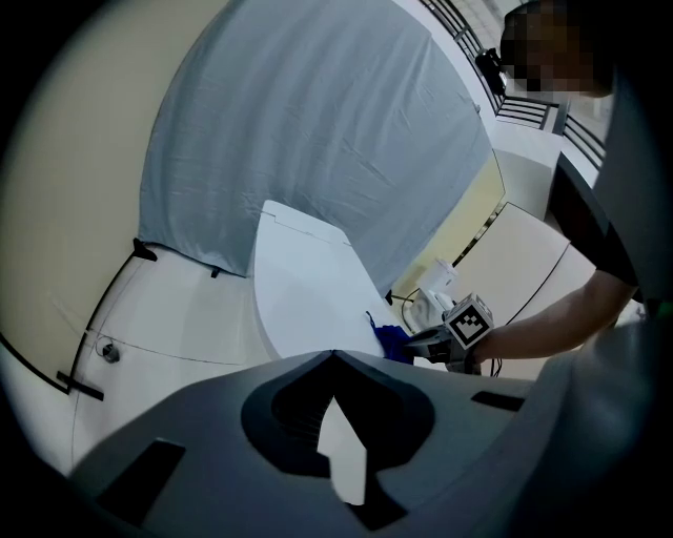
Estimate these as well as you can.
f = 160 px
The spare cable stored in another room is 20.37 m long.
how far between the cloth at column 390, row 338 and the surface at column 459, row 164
Roughly 133.7 cm
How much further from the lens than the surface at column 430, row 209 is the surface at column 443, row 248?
Roughly 49.7 cm
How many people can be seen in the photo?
One person can be seen.
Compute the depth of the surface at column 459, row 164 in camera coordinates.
Roughly 89.5 cm
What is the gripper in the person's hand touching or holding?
It appears to be holding a dark blue item that looks like cloth.
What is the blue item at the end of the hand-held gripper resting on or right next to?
The white table
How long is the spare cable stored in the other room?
The spare cable is 20.37 m long.
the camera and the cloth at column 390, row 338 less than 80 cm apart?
Yes
